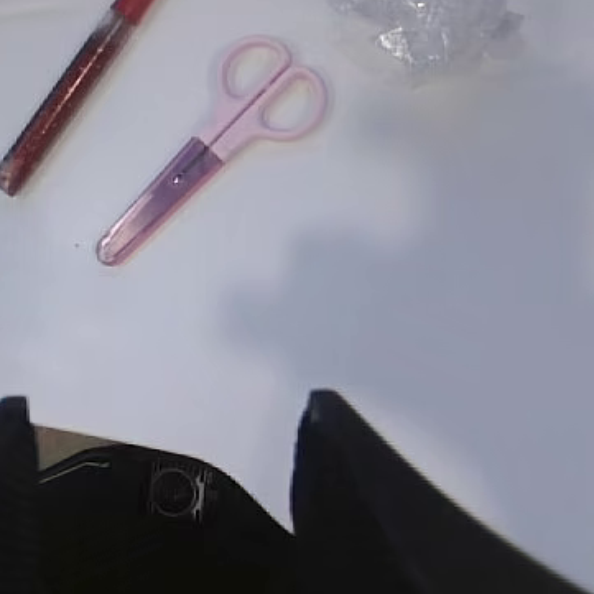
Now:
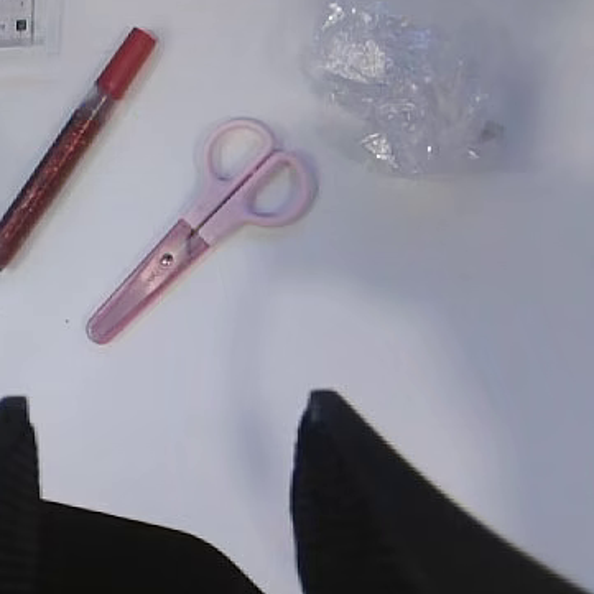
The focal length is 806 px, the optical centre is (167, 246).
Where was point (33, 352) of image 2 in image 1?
[42, 276]
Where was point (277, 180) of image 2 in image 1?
[292, 95]
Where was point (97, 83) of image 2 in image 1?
[114, 6]
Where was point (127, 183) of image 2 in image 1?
[141, 105]
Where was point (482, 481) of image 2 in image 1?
[508, 390]
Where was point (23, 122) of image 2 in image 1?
[40, 52]
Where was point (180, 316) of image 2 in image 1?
[191, 234]
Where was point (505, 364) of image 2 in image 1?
[531, 268]
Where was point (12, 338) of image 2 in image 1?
[21, 262]
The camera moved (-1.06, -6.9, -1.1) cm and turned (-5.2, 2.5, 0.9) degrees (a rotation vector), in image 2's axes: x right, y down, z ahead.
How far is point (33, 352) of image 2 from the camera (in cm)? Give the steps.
Same point in image 1: (42, 276)
Lens distortion: small
Corrected for the turn = (42, 276) rotated by (5.2, -2.5, -0.9) degrees = (6, 205)
Parallax in y = 205 - 352 = -147 px
Pixels from centre = 205 - 246 = -41 px
Depth = (focal length × move down - pixels from centre × move ahead) / parallax = (806 × (-6.9) - (-41) × (-1.1)) / (-147) = (-5561.4 - 45.1) / (-147) = -5606.5 / (-147) = 38.1 cm
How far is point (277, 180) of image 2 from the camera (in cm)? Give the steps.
Same point in image 1: (292, 95)
Lens distortion: small
Corrected for the turn = (292, 95) rotated by (5.2, -2.5, -0.9) degrees = (255, 17)
Parallax in y = 17 - 180 = -163 px
Pixels from centre = 17 - 246 = -229 px
Depth = (focal length × move down - pixels from centre × move ahead) / parallax = (806 × (-6.9) - (-229) × (-1.1)) / (-163) = (-5561.4 - 251.9) / (-163) = -5813.3 / (-163) = 35.7 cm
